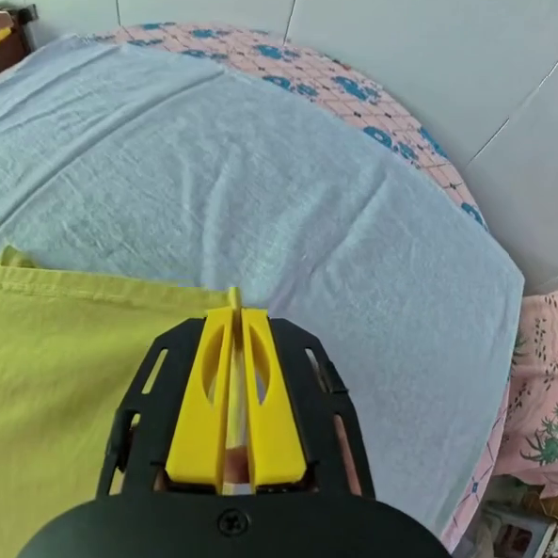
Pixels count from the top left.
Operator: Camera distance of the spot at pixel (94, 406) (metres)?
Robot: The depth is 0.159 m.
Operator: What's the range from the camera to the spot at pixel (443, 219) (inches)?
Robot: The camera is 14.3 in from the spot at pixel (443, 219).
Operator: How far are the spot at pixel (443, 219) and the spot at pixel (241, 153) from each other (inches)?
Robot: Estimated: 11.9 in.
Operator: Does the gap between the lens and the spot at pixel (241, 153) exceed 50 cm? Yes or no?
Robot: No.
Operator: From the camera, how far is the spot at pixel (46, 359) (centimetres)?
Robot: Somewhere near 15.9 cm.
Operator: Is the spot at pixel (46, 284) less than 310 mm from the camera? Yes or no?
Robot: Yes.
